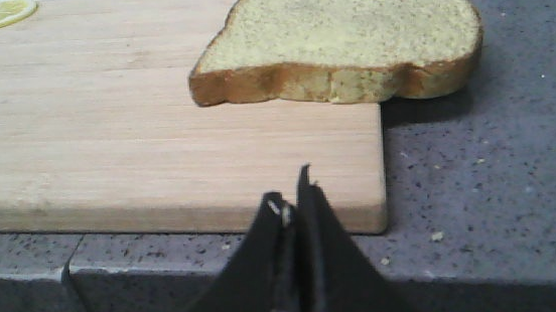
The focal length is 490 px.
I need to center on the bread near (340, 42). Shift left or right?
right
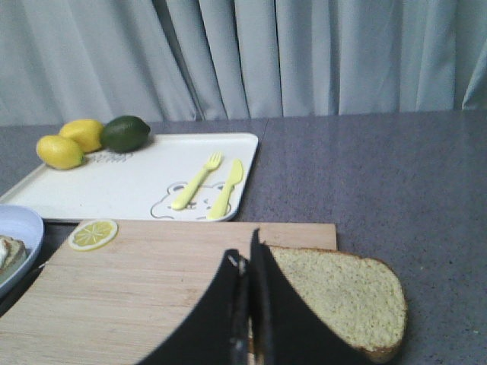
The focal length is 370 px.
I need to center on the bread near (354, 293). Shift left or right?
right
